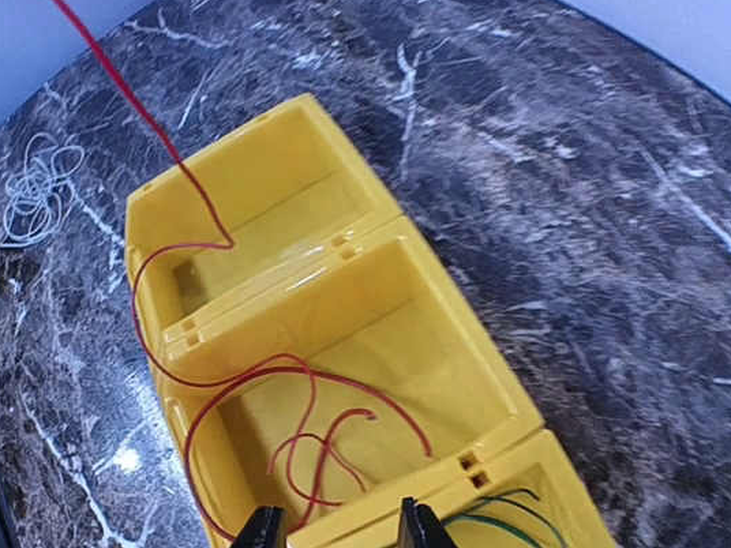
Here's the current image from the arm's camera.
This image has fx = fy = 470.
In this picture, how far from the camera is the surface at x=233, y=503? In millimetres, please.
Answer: 229
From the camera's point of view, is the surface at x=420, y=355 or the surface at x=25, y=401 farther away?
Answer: surface at x=25, y=401
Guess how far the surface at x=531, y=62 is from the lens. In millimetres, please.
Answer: 373
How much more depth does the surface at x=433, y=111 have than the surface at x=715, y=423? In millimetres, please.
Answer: 146
